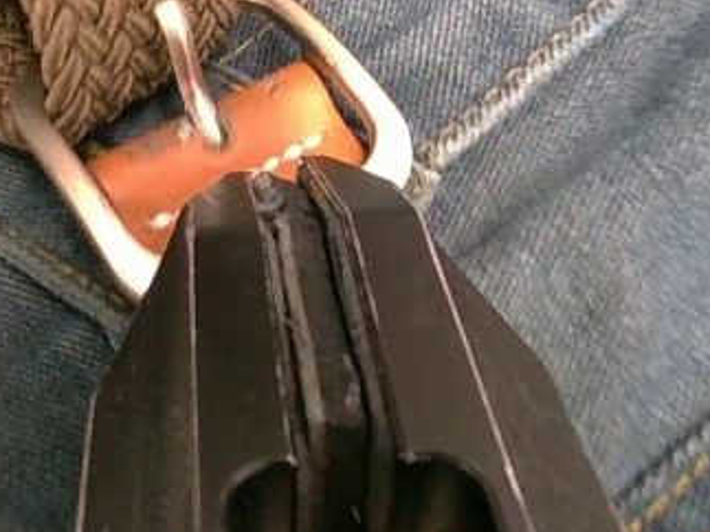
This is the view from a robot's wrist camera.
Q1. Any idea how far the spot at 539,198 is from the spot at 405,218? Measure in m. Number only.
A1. 0.054

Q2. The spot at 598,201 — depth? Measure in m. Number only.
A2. 0.126

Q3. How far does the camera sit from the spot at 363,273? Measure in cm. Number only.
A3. 7.0

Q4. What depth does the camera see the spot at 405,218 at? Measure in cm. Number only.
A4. 7.7

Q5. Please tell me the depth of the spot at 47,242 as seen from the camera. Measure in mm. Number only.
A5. 111

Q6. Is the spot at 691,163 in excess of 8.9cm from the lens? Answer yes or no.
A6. Yes

